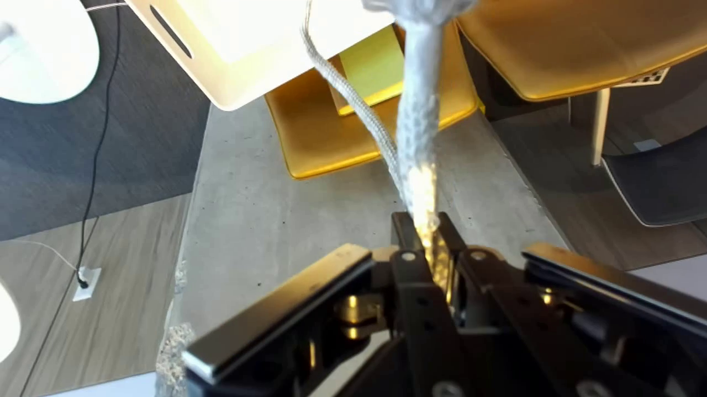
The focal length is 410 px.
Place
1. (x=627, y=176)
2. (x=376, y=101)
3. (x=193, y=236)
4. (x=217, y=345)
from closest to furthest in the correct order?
1. (x=217, y=345)
2. (x=376, y=101)
3. (x=193, y=236)
4. (x=627, y=176)

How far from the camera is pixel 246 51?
80.3cm

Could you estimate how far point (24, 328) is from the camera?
5.250ft

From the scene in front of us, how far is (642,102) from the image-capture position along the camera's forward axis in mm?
1360

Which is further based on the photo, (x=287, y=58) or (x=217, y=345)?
(x=287, y=58)

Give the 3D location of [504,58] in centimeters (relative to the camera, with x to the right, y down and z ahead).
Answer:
(26.9, -24.8, 71.7)

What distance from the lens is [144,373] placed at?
1.37 meters

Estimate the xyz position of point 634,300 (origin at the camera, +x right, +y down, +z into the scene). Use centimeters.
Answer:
(7.3, 2.7, 10.5)

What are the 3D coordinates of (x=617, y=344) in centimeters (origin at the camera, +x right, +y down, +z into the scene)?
(7.2, 4.0, 11.1)

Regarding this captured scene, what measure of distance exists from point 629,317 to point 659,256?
1484 millimetres

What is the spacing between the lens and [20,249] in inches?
74.81

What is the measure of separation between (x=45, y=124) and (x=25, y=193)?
41.8 centimetres

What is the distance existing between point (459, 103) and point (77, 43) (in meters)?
1.33

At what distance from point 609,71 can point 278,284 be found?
671 millimetres

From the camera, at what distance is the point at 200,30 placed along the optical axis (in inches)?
29.74

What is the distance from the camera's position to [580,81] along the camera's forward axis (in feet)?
2.17

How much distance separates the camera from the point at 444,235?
0.15 metres

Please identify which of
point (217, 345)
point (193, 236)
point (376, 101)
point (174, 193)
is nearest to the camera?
point (217, 345)

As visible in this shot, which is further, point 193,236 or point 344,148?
point 193,236

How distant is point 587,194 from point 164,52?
5.219ft

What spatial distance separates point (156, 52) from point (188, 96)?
18.9cm

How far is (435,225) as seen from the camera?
157 millimetres

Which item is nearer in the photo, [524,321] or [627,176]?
[524,321]
